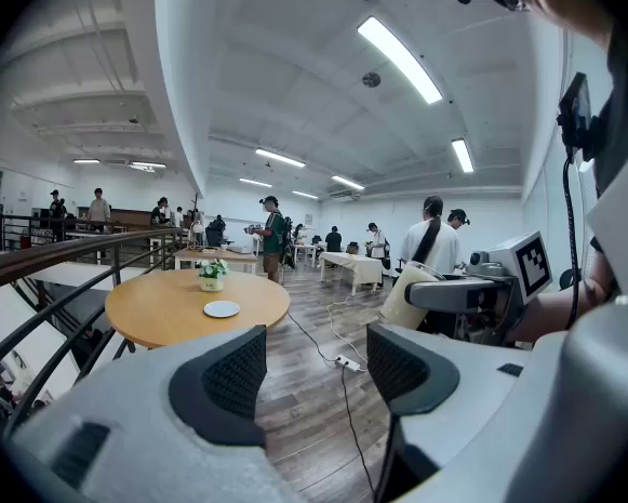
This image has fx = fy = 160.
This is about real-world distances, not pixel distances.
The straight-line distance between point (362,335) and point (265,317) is 1.57 m.
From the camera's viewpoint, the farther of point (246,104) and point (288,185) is point (288,185).
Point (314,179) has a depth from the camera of 5.99 m.
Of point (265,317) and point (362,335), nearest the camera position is point (265,317).
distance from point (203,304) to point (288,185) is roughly 6.37 m
